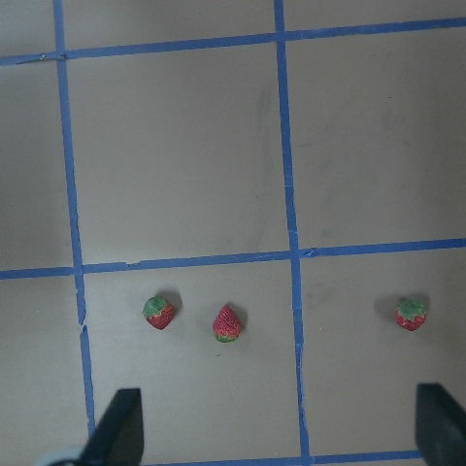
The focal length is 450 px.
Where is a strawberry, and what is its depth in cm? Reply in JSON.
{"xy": [226, 325], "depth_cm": 48.2}
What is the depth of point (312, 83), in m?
0.491
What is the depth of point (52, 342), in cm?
51.2
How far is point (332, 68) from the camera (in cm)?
49.0
